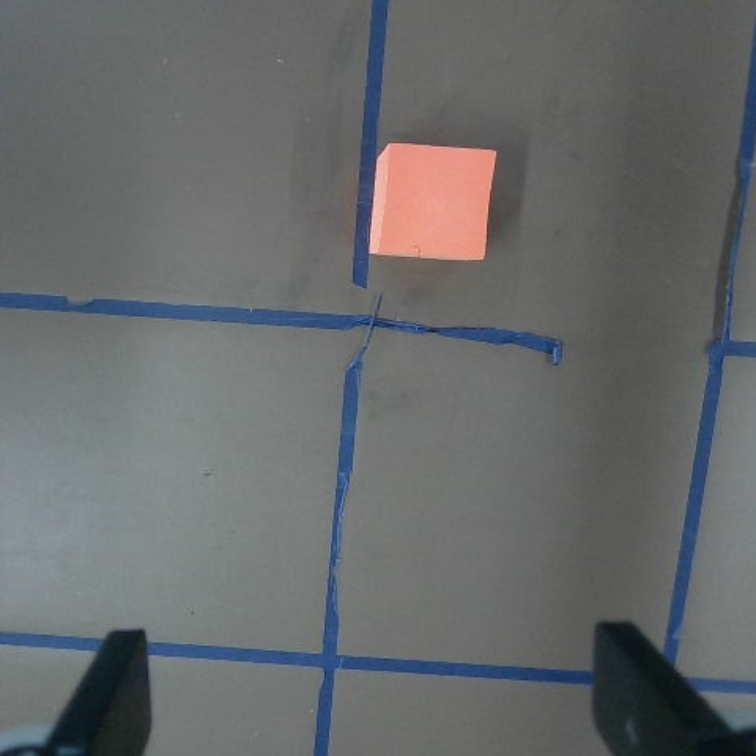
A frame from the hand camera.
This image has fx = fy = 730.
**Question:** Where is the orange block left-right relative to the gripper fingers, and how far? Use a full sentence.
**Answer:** Laterally, the orange block lies away from the gripper tips by 5.3 cm right.

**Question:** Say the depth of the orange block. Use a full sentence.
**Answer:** The picture puts the orange block at a depth of 41.0 cm.

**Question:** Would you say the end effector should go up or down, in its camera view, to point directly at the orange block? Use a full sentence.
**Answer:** Seen from the hand camera, aiming at the orange block calls for a shift up.

